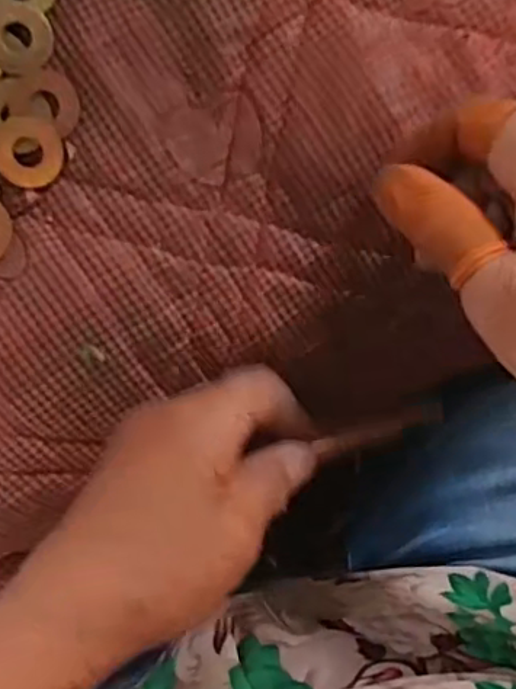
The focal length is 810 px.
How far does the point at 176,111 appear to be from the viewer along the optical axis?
30.0 cm

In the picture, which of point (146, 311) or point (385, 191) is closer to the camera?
point (385, 191)

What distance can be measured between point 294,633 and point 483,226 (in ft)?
0.59

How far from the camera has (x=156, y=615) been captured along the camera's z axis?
24.0cm

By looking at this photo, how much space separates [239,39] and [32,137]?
8.2 centimetres

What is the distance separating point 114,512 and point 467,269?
132 mm

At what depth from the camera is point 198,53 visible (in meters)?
0.30

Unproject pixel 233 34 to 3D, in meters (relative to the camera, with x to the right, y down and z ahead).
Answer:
(-0.009, -0.112, 0.302)

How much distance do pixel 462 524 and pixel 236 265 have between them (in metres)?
0.19

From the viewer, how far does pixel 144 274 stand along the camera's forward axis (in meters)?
0.30

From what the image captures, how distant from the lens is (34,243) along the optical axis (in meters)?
0.29

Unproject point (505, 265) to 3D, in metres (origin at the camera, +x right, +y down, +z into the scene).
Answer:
(0.073, -0.023, 0.241)

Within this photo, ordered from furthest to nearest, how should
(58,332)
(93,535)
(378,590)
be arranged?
(378,590) → (58,332) → (93,535)

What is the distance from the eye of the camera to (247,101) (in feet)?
0.99

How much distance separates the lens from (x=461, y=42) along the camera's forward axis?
30.5 cm

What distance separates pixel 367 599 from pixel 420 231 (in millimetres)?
188

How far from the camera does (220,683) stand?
31.9cm

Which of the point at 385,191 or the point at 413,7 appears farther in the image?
the point at 413,7

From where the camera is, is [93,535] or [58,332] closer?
[93,535]

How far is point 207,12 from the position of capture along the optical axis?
11.89 inches

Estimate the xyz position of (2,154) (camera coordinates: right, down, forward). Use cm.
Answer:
(-9.2, -6.8, 29.7)

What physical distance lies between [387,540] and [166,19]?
27.7cm

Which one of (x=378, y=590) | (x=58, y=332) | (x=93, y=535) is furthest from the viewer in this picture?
(x=378, y=590)
